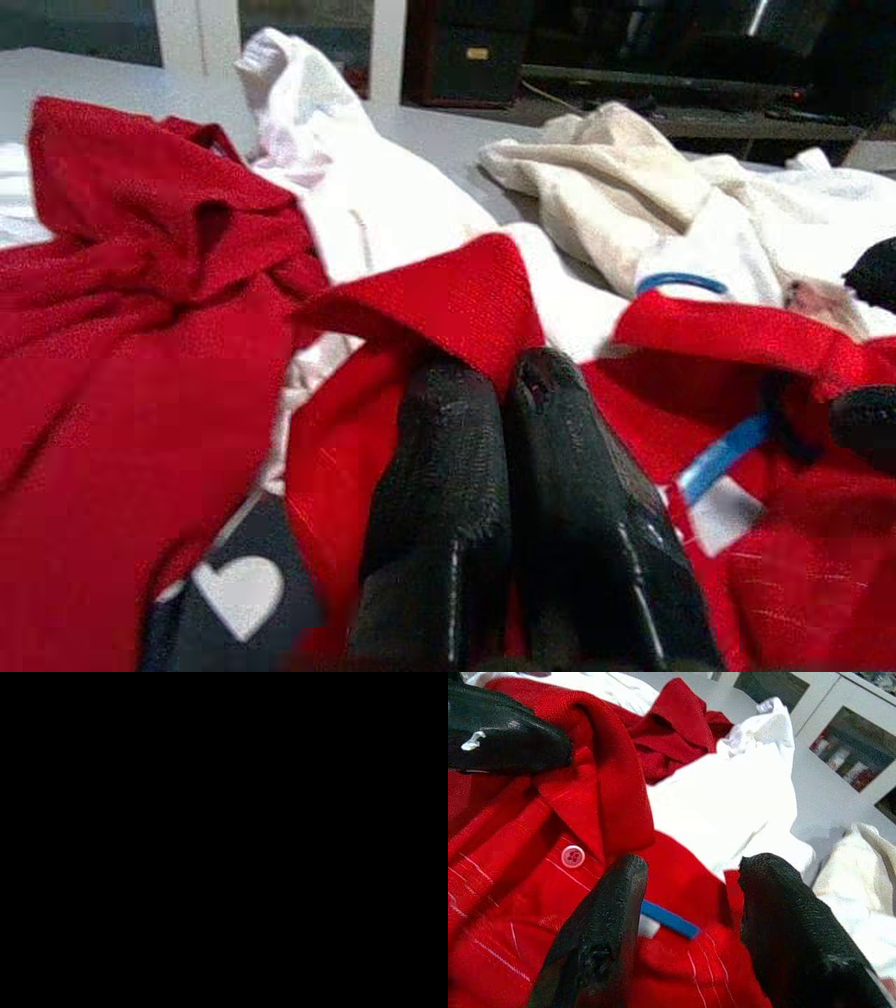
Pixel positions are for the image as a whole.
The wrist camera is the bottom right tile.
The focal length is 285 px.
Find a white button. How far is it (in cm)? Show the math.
Location: (572, 855)
Edges: (561, 856), (584, 856)
Span in pixels = 584 − 561 = 23 px
Real span ≈ 1.1 cm
Depth = focal length × real span ÷ span in pixels = 285 × 1.1 ÷ 23 = 13.6 cm
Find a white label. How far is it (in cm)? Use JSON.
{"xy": [649, 927], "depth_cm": 13.5}
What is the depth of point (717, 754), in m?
0.368
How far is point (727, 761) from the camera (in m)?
0.362
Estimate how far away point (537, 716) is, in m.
0.125
